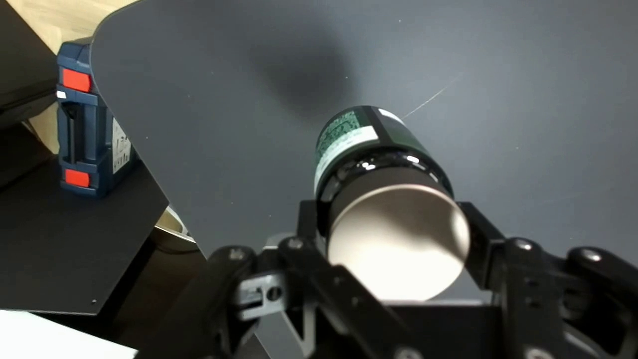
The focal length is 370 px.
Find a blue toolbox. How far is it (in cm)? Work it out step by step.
Pixel: (98, 157)
Opposite edges: (88, 37), (101, 196)
Apparent size = √((101 - 88)² + (196 - 37)²) = 160 px
Physical size ≈ 37.8 cm
Distance from the camera = focal length · physical size / apparent size = 370 · 37.8 / 160 = 87.4 cm
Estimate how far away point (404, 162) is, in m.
0.156
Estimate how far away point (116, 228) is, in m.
0.842
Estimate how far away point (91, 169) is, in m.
0.881
